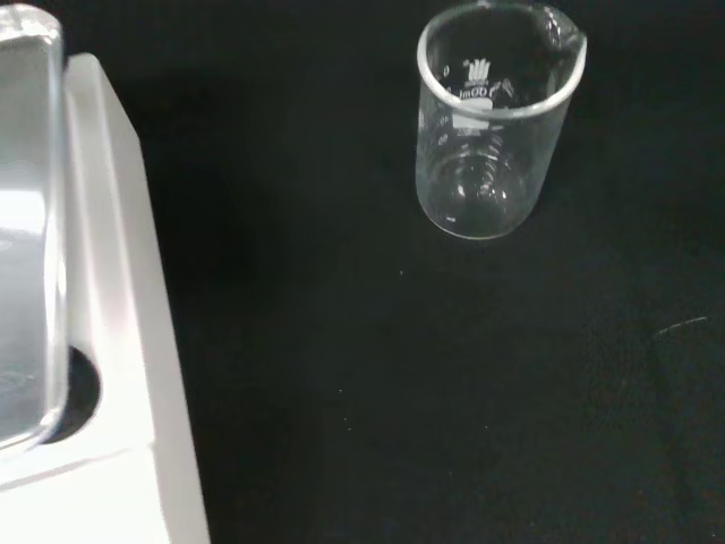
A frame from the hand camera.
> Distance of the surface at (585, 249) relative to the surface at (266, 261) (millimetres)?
Approximately 127 millimetres
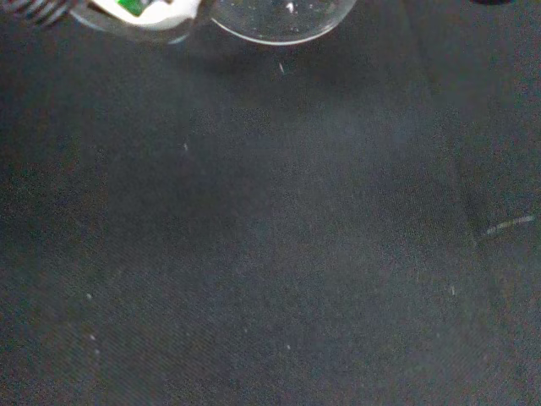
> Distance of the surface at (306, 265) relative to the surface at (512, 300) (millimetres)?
Approximately 63 millimetres
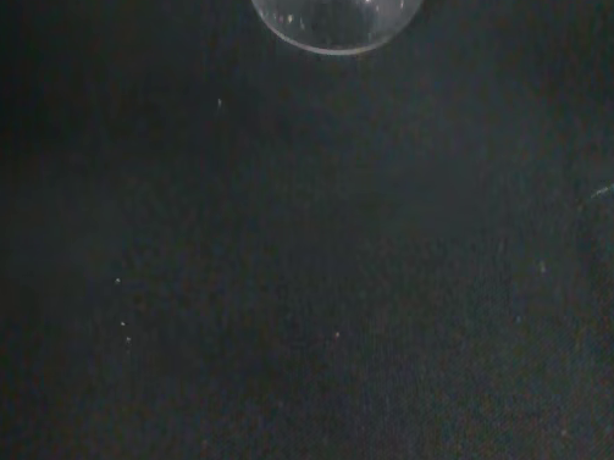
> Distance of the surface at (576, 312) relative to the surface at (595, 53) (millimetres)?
Approximately 75 millimetres
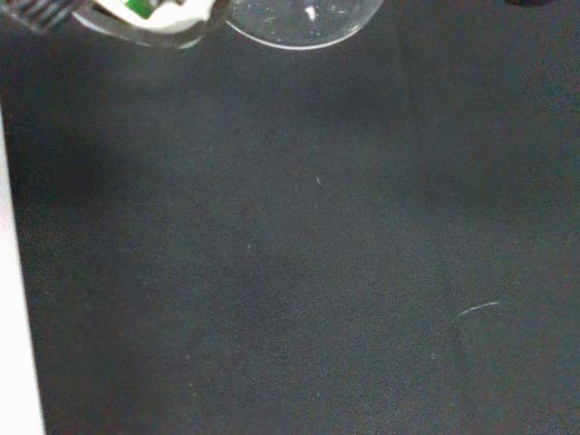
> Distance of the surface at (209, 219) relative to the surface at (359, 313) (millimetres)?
Approximately 77 millimetres
